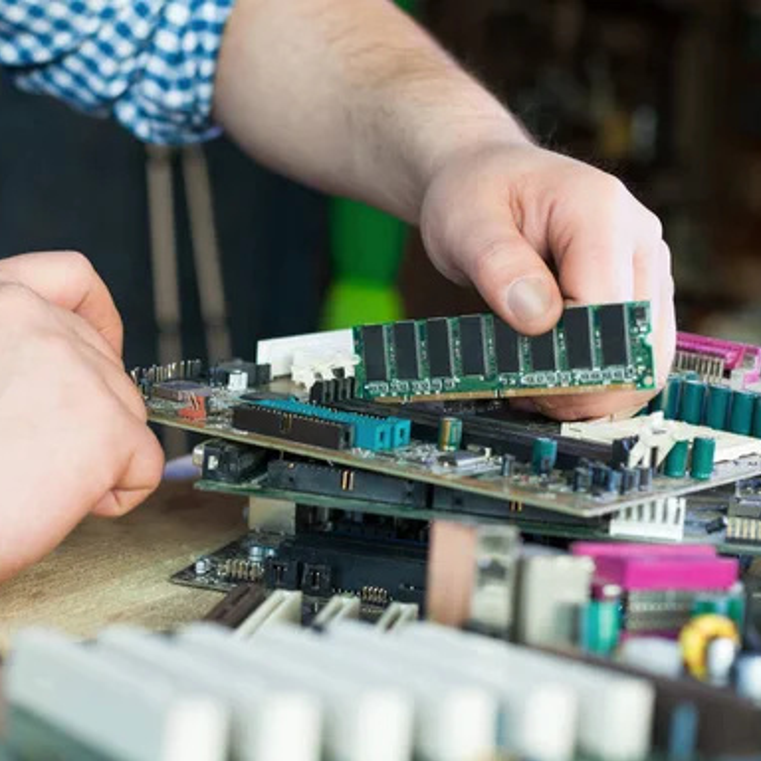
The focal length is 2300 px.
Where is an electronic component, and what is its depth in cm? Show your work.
Pixel: (506, 355)
Edge pixels: (363, 363), (649, 347)
Size in pixels = sqrt((649 - 363)^2 + (363 - 347)^2) = 286 px
Physical size ≈ 10.1 cm
Distance = focal length * physical size / size in pixels = 2300 * 10.1 / 286 = 81.2 cm
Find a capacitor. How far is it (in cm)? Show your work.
Pixel: (601, 619)
Edge pixels: (597, 654), (607, 583)
Size in pixels = sqrt((607 - 597)^2 + (654 - 583)^2) = 72 px
Physical size ≈ 2.0 cm
Distance = focal length * physical size / size in pixels = 2300 * 2.0 / 72 = 63.9 cm
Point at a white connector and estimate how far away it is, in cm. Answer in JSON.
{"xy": [250, 700], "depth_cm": 56.2}
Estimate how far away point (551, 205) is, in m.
0.872
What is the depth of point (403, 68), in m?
1.036
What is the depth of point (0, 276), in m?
0.788
